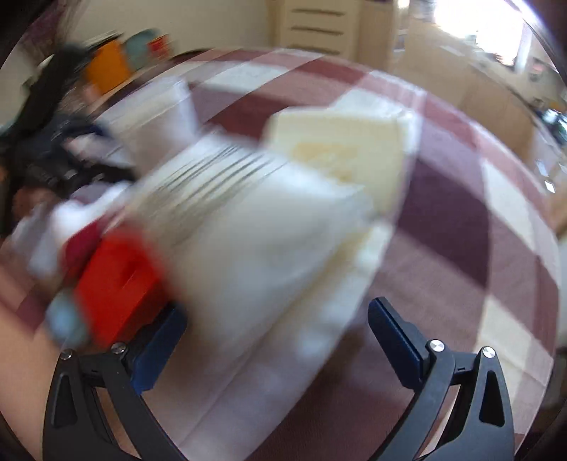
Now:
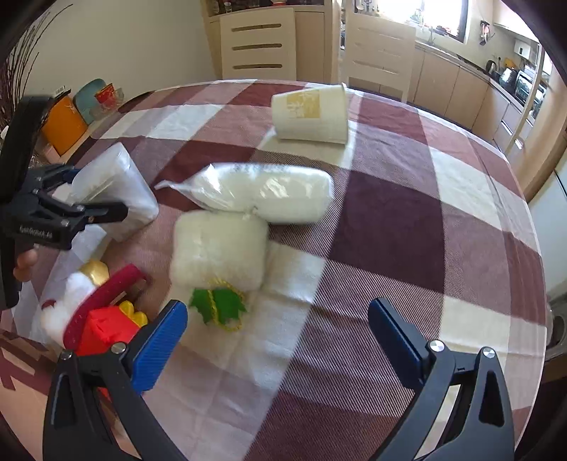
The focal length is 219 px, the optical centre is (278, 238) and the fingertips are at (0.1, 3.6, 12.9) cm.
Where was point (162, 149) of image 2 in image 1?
[221, 94]
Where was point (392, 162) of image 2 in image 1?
[450, 160]
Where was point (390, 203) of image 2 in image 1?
[452, 194]
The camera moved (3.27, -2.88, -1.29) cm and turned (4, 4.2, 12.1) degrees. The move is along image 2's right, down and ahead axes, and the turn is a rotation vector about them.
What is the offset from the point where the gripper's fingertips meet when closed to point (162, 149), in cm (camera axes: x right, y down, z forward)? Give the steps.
Same point in image 1: (221, 94)
Lens distortion: too large to triangulate
Estimated depth: about 26.0 cm
Right of the camera: about -16.4 cm
Down from the camera: about -12.6 cm
From the fingertips = (right, down, depth) - fingertips = (-16.4, -12.6, 26.0) - (0.1, 3.6, 12.9) = (-16.5, -16.2, 13.1) cm
Between the fingers? no
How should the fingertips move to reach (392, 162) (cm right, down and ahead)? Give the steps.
Same point in image 1: (450, 160)
Lens distortion: too large to triangulate
Estimated depth: about 21.6 cm
Right of the camera: about 13.0 cm
Down from the camera: about -8.7 cm
From the fingertips = (right, down, depth) - fingertips = (13.0, -8.7, 21.6) - (0.1, 3.6, 12.9) = (12.9, -12.3, 8.7) cm
Between the fingers? no
